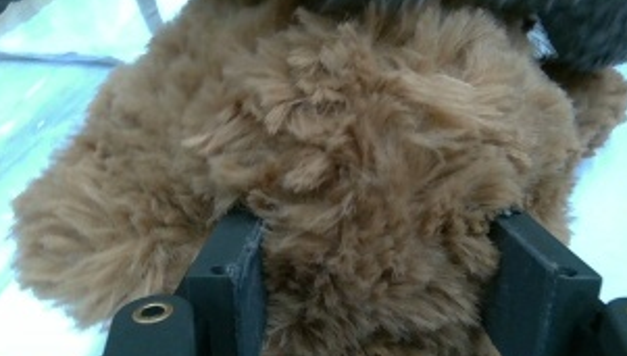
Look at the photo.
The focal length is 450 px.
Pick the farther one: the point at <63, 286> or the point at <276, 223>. the point at <63, 286>
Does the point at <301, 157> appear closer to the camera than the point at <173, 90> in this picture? yes
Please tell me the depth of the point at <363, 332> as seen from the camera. 9 centimeters
